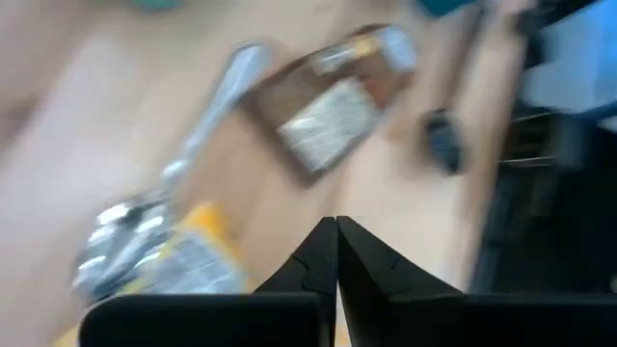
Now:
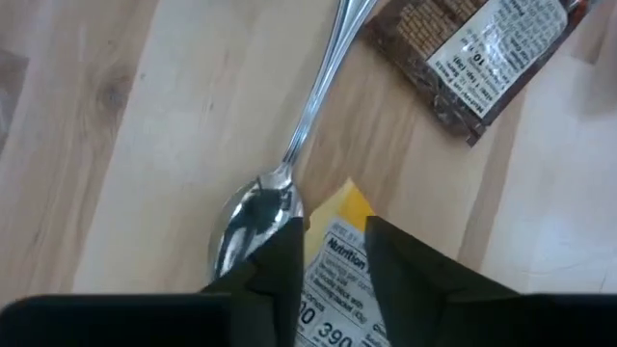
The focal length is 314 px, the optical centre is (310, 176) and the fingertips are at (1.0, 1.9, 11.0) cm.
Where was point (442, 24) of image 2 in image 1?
[294, 103]
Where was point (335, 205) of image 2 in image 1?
[191, 217]
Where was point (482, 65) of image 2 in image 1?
[319, 135]
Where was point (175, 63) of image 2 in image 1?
[82, 104]
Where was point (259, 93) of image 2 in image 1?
[150, 130]
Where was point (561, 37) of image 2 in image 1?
[372, 123]
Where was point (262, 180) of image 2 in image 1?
[138, 196]
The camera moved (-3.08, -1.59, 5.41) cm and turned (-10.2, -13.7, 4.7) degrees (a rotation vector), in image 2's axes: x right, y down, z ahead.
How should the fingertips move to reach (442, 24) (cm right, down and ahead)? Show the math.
Same point in image 1: (294, 103)
Lens distortion: small
Without the rotation = (294, 103) rotated by (10.2, 13.7, -4.7) degrees = (362, 38)
Parallax in x = 362 - 442 = -80 px
Pixels from centre = 362 - 310 = 52 px
Depth = (focal length × move right - pixels from centre × move ahead) / parallax = (314 × (-3.08) - 52 × 5.41) / (-80) = (-967.12 - 281.32) / (-80) = -1248.44 / (-80) = 15.6 cm
Right of the camera ≈ 6.7 cm
Down from the camera ≈ -7.7 cm
From the fingertips = (right, down, depth) - fingertips = (6.7, -7.7, 15.6) - (1.0, 1.9, 11.0) = (5.7, -9.6, 4.6) cm
Would closing now pinch that exact spot? no
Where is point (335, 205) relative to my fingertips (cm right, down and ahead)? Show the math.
Same point in image 1: (191, 217)
Lens distortion: small
Without the rotation = (191, 217) rotated by (10.2, 13.7, -4.7) degrees = (273, 166)
Parallax in x = 273 - 335 = -62 px
Pixels from centre = 273 - 310 = -37 px
Depth = (focal length × move right - pixels from centre × move ahead) / parallax = (314 × (-3.08) - (-37) × 5.41) / (-62) = (-967.12 - (-200.17)) / (-62) = -766.95 / (-62) = 12.4 cm
Right of the camera = (x - centre x) × depth / focal length = (335 - 310) × 12.4 / 314 = 1.0 cm
Down from the camera = (y - centre y) × depth / focal length = (205 - 176) × 12.4 / 314 = 1.1 cm
From the fingertips = (right, down, depth) - fingertips = (1.0, 1.1, 12.4) - (1.0, 1.9, 11.0) = (0.0, -0.8, 1.4) cm
Would closing now pinch that exact spot? no
